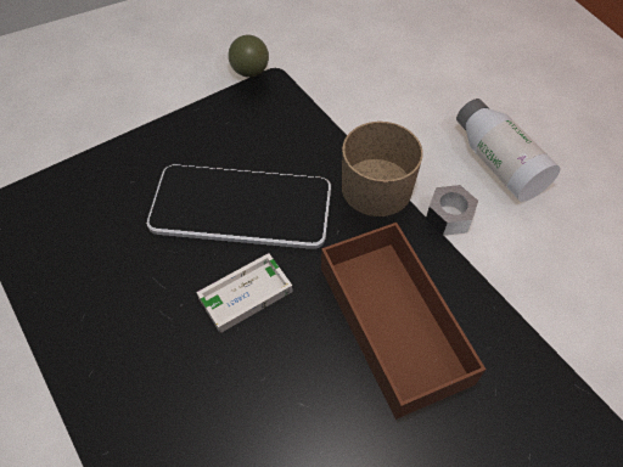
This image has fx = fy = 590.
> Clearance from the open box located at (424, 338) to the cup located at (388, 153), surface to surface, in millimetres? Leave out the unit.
28
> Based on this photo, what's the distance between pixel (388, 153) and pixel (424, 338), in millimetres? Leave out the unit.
183
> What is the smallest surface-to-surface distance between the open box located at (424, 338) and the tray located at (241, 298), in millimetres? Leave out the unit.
30
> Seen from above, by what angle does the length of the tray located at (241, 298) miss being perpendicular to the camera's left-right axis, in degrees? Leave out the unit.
56
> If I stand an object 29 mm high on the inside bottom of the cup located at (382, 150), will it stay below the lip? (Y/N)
Y
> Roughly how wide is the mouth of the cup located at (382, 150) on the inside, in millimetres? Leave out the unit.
66
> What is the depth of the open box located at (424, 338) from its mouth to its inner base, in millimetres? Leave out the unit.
30
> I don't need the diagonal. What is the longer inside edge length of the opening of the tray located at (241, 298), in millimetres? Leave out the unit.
61
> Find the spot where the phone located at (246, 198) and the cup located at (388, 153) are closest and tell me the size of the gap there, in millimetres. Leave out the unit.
10
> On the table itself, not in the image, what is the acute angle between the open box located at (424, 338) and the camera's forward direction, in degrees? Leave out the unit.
23
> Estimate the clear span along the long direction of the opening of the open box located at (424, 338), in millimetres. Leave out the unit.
134
